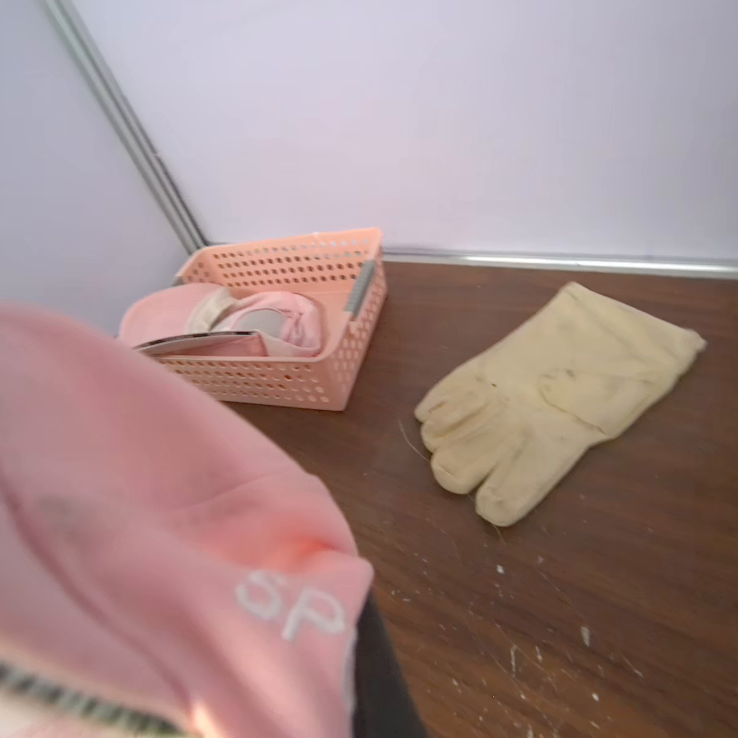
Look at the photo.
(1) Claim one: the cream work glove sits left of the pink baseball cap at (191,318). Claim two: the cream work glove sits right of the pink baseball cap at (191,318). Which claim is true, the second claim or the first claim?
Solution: the second claim
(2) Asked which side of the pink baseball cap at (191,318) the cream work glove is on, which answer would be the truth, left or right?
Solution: right
